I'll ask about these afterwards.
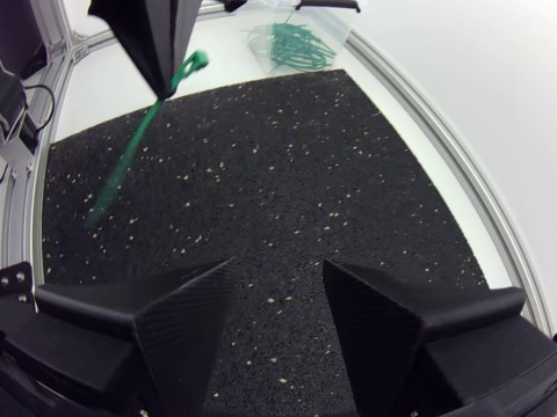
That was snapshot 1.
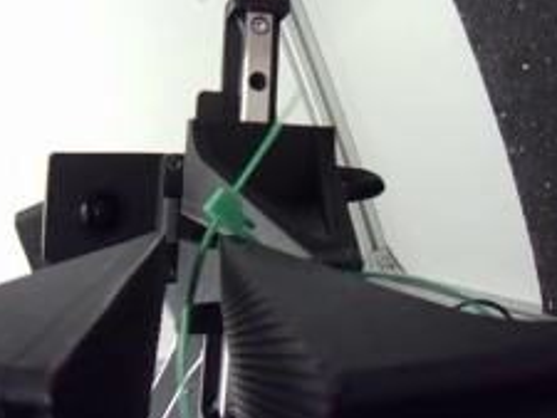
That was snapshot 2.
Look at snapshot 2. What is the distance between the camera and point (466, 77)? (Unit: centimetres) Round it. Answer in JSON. {"estimate_cm": 52}
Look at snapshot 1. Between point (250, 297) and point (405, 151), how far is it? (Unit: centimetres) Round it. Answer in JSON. {"estimate_cm": 33}
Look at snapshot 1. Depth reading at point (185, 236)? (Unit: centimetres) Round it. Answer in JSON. {"estimate_cm": 29}
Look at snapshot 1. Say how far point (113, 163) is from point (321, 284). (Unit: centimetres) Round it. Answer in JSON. {"estimate_cm": 33}
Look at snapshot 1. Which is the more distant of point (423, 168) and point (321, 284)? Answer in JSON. {"estimate": "point (423, 168)"}
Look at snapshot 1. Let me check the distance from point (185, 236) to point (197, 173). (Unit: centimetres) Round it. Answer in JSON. {"estimate_cm": 9}
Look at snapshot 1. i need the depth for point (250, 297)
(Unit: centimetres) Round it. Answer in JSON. {"estimate_cm": 27}
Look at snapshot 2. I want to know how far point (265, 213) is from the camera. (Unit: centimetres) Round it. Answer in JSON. {"estimate_cm": 14}
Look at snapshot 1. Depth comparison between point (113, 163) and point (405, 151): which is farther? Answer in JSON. {"estimate": "point (405, 151)"}
